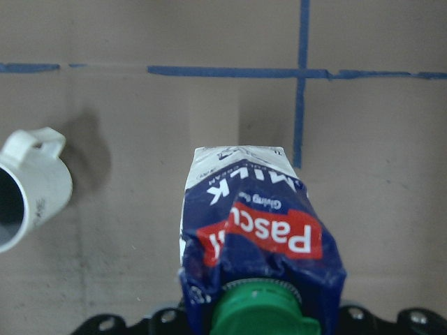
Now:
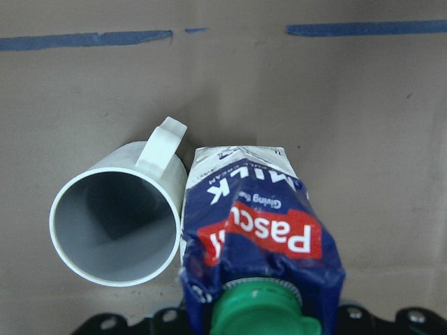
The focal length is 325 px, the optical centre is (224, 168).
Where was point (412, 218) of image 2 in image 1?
hidden
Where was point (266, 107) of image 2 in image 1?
[134, 128]
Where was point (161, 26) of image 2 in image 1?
[50, 61]
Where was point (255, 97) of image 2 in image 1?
[124, 119]
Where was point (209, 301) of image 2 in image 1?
moved
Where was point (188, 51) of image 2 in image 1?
[71, 80]
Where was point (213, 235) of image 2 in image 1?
moved
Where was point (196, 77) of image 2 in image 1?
[77, 101]
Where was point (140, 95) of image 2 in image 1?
[32, 112]
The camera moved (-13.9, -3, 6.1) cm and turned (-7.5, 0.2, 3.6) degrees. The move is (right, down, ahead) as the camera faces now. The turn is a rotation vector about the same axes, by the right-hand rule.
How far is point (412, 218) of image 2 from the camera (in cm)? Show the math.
In image 1: hidden, so can't triangulate
Depth: about 32.1 cm
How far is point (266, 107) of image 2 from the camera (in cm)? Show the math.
In image 1: (134, 128)
Lens distortion: small
Without the rotation = (134, 128) rotated by (7.5, -0.2, -3.6) degrees = (127, 90)
Disparity in x = 127 - 266 = -139 px
Pixels from centre = 127 - 224 = -97 px
Depth = (focal length * move right - pixels from centre * move ahead) / disparity = (325 * (-13.9) - (-97) * 6.1) / (-139) = (-4517.5 - (-591.7)) / (-139) = -3925.8 / (-139) = 28.2 cm
